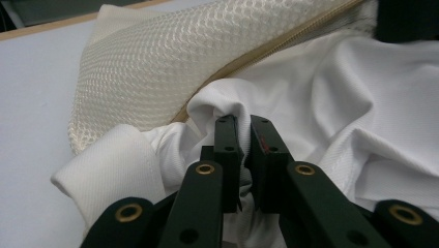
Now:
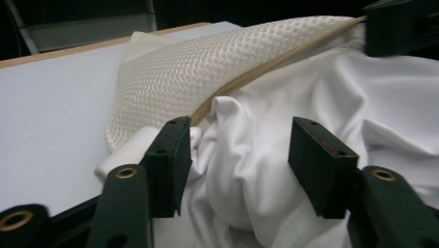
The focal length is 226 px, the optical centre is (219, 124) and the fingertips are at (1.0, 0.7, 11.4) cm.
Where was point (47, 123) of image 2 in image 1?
[19, 113]
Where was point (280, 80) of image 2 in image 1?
[274, 68]
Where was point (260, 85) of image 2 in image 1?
[253, 73]
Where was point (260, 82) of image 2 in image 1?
[254, 69]
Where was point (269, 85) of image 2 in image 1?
[264, 74]
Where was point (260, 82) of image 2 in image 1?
[254, 69]
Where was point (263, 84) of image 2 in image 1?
[257, 72]
